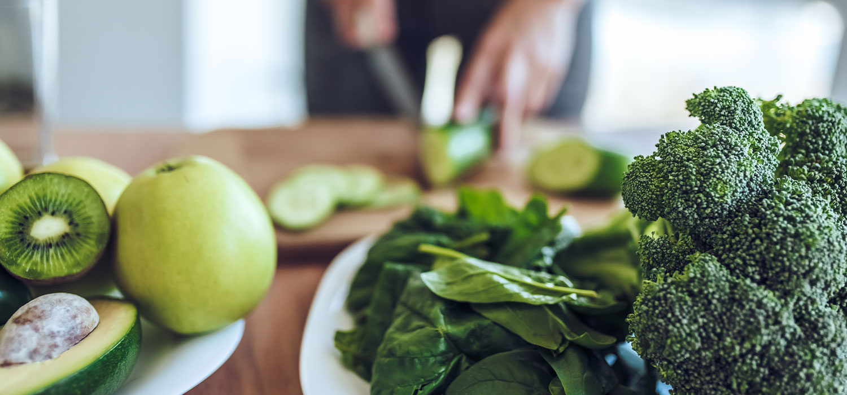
distance from camera to the green apple at pixel (193,244)? 11.5 inches
how far away is pixel (740,279) from the camera in this shot 9.6 inches
how far away is pixel (483,301) from the green apple at pixel (193,244) 4.7 inches
